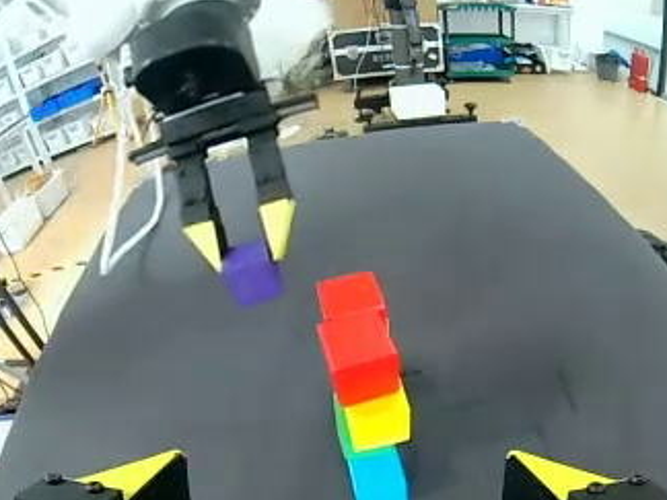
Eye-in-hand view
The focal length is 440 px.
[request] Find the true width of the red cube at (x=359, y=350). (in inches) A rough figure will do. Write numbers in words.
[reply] one inch
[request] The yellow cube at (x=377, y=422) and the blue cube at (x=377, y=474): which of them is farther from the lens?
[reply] the blue cube
